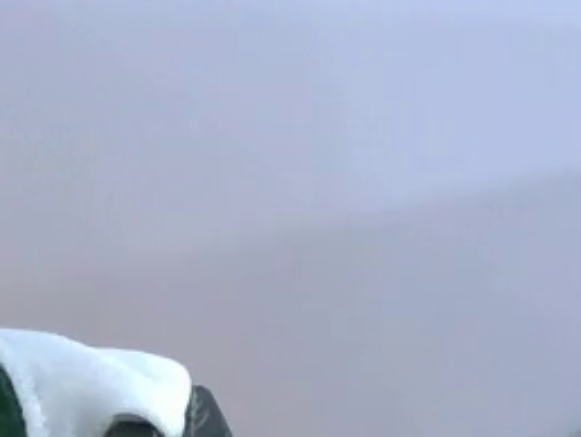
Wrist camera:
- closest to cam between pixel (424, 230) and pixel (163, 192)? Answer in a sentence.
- Pixel (424, 230) and pixel (163, 192) differ in depth, and the closer of them is pixel (163, 192).
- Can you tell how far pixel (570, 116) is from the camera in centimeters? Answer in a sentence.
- The camera sees pixel (570, 116) at a depth of 70.8 cm.
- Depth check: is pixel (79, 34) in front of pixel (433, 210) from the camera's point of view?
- yes
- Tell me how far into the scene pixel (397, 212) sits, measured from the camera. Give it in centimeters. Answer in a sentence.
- The camera sees pixel (397, 212) at a depth of 73.4 cm.
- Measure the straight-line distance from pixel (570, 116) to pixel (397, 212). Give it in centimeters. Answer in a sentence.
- The 3D distance between pixel (570, 116) and pixel (397, 212) comes to 14.8 cm.
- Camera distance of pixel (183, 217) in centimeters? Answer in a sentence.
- From where the picture was taken, pixel (183, 217) is about 67.9 cm away.
